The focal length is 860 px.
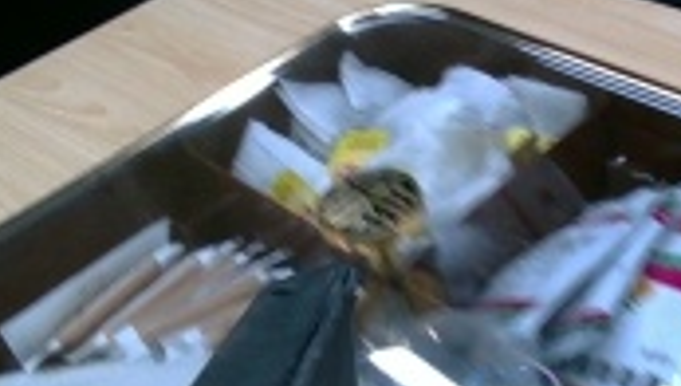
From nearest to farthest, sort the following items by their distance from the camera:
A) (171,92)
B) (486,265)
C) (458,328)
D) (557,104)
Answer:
1. (458,328)
2. (486,265)
3. (557,104)
4. (171,92)

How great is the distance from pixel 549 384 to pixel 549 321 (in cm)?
2.7

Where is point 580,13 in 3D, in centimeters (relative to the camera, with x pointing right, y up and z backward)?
(13.8, 10.4, -48.5)

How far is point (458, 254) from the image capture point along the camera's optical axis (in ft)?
0.985

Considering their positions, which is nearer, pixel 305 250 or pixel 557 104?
pixel 305 250

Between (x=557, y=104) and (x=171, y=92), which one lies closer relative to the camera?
(x=557, y=104)

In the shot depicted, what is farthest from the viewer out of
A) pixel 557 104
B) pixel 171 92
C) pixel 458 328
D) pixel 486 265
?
pixel 171 92

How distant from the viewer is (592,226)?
29.8 cm

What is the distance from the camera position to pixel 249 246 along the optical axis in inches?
13.22

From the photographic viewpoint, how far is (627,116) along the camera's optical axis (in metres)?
0.325

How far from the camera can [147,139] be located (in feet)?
1.171

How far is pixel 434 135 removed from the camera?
330 mm

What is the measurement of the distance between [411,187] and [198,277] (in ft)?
0.337

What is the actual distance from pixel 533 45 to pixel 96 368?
20.8 cm

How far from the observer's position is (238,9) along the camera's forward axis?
0.565 m

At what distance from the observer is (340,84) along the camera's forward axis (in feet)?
1.284

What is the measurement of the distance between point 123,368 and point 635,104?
20.6cm

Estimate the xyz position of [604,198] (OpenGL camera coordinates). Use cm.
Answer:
(11.1, -0.2, -35.0)

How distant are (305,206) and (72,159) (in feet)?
0.596

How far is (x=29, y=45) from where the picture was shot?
1369mm

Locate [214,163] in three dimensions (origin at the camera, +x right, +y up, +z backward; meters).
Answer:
(-0.049, 0.011, -0.366)

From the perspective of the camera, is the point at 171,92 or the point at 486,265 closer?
the point at 486,265

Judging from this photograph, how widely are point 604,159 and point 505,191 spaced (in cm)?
6.1
